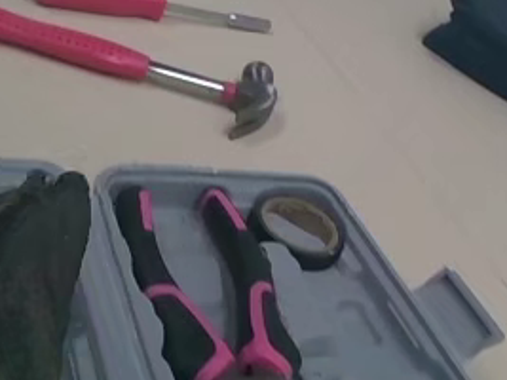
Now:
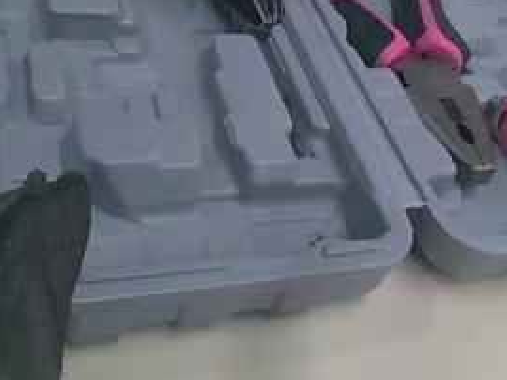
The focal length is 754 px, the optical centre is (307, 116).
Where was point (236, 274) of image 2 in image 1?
out of view
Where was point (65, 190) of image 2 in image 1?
on the gripper
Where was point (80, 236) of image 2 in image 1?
on the gripper
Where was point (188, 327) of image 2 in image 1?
out of view
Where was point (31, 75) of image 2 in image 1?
out of view
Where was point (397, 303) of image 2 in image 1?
out of view
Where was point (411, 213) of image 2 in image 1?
out of view
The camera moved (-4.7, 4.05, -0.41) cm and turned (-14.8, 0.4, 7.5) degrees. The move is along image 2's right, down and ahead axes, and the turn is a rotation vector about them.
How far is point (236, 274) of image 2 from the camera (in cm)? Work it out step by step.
In image 1: out of view, so can't triangulate
Depth by eye ≈ 18.1 cm
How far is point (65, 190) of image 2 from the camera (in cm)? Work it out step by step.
In image 1: it moves with the camera, so can't triangulate
Depth by eye ≈ 9.6 cm
